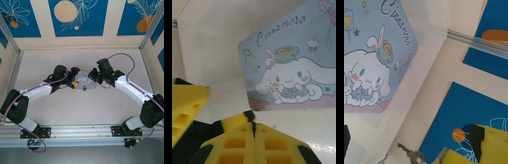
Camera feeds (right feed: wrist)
the tin box lid seen at column 348, row 58 lateral side vs the fingertips	left
the tin box lid seen at column 348, row 58 offset above or below gripper aim (wrist camera) (millimetres; use signs: + is up)	+41
forward end effector travel left to the tin box lid seen at column 348, row 58 (millimetres)	39
